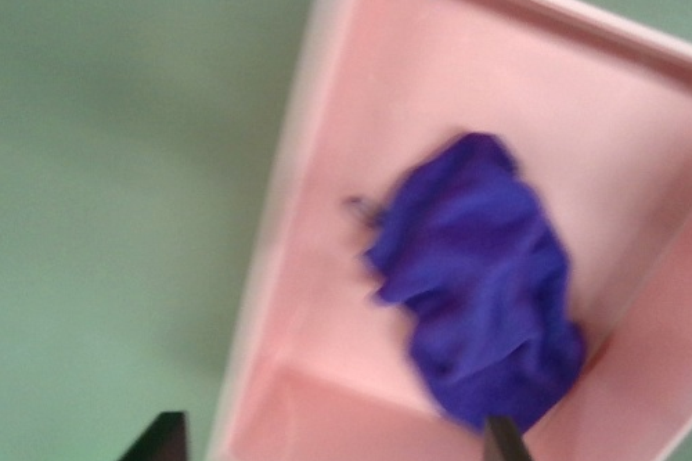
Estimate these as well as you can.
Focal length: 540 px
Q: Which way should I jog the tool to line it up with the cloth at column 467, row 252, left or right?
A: That's right.
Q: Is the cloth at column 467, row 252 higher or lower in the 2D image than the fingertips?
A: The cloth at column 467, row 252 is higher in the 2D image.
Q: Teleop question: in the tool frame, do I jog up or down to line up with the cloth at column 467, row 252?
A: For pointing at the cloth at column 467, row 252, the required vertical shift in the tool frame is up.
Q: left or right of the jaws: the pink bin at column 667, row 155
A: From what I can see, right.
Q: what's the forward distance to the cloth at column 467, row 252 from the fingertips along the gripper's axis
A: Roughly 16.6 cm ahead of the tips.
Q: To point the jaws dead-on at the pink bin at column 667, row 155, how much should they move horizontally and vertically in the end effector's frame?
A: It's 18.8 cm to the right and 8.9 cm up in the gripper's frame.
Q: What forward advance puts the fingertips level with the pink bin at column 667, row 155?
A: The pink bin at column 667, row 155 is 16.7 cm ahead.
